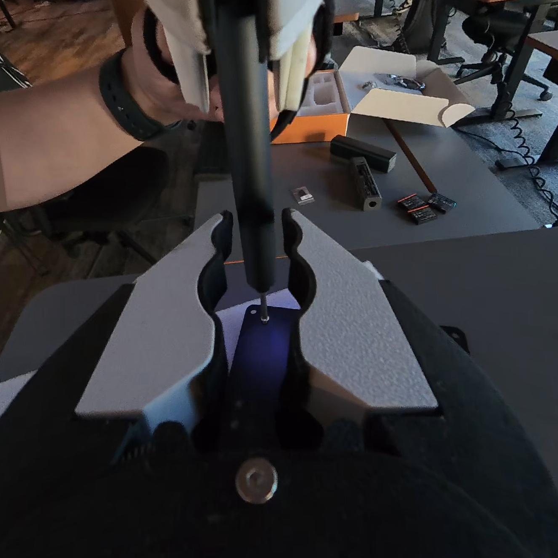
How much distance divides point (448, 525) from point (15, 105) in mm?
334

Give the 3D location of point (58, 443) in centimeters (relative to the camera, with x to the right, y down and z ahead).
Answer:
(-3.8, 2.8, 6.0)

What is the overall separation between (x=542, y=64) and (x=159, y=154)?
10.647ft

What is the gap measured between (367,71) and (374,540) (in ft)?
4.468

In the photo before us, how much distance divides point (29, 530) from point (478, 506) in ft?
0.201

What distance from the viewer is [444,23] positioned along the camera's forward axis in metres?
2.608

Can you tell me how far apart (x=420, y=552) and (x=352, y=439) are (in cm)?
1.7

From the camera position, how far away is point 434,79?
1.102 metres

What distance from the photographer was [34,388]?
68 mm

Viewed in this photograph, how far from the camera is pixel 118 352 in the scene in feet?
0.246

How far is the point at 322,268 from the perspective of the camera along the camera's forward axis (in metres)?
0.101

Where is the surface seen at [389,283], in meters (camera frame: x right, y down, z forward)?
(0.030, 0.000, 0.097)

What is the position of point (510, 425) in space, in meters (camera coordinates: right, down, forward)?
(0.041, 0.025, 0.066)

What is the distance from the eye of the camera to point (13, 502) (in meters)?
0.053

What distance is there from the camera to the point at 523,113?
7.371ft

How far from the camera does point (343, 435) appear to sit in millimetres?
63

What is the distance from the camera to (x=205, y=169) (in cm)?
90.5
